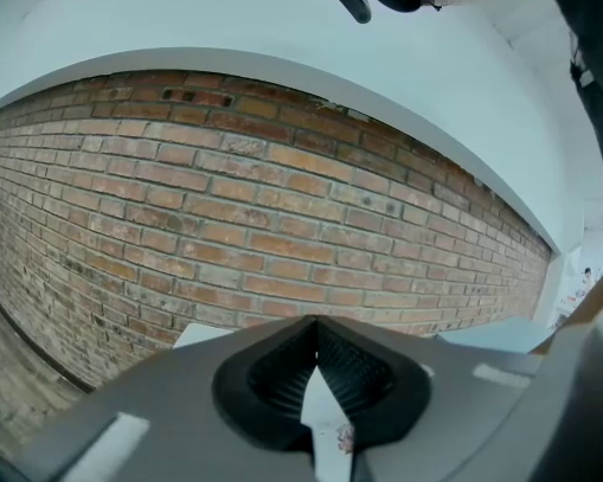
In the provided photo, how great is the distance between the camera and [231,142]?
1.309 feet

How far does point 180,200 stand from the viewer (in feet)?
1.324

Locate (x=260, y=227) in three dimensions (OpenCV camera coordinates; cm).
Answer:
(-10.3, -3.2, 44.0)

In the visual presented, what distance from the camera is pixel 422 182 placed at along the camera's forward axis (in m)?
0.484

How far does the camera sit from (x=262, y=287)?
462 millimetres

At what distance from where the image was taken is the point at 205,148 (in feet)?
1.287

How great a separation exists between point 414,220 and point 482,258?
50.9cm

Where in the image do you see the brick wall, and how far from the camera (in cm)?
[236, 225], 43.1 cm

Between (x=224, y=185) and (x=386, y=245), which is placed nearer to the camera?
(x=224, y=185)

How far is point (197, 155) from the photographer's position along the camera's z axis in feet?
1.287

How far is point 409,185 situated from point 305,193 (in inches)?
12.95

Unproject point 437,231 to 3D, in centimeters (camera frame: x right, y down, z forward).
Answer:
(47.2, -2.9, 52.1)

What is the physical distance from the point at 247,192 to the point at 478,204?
88.1cm

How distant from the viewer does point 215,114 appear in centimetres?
38.0

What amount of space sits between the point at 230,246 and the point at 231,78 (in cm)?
45.4

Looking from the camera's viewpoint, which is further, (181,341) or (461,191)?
(461,191)

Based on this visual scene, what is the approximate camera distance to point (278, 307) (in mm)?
476
